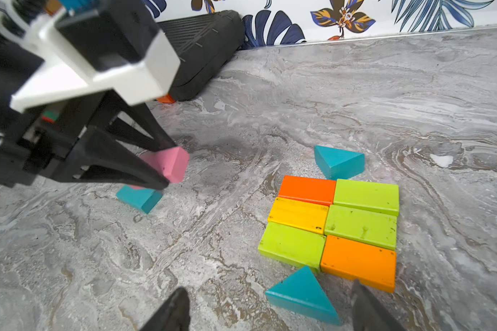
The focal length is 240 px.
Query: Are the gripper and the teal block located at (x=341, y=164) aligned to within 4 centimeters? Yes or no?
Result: no
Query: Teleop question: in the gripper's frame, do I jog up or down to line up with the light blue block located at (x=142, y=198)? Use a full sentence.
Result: In the gripper's frame, the vertical direction toward the light blue block located at (x=142, y=198) is down.
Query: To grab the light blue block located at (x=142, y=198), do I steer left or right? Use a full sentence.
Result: To grasp the light blue block located at (x=142, y=198), the jaws have to slide left.
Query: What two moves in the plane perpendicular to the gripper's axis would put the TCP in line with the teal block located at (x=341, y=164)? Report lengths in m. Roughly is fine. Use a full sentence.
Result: In gripper coordinates, pointing the fingers straight at the teal block located at (x=341, y=164) calls for a shift of 0.07 meters to the right and 0.03 meters down.
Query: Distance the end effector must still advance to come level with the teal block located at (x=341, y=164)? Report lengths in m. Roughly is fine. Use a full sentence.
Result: Along where the gripper points, the separation between its tips and the teal block located at (x=341, y=164) is 0.17 meters.
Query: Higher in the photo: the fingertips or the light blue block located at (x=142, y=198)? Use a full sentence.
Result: In the photo, the light blue block located at (x=142, y=198) appears higher than the fingertips.
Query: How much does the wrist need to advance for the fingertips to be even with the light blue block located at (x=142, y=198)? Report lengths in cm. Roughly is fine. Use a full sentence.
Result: Along the tool axis, the light blue block located at (x=142, y=198) sits beyond the tool tip by 20 centimeters.
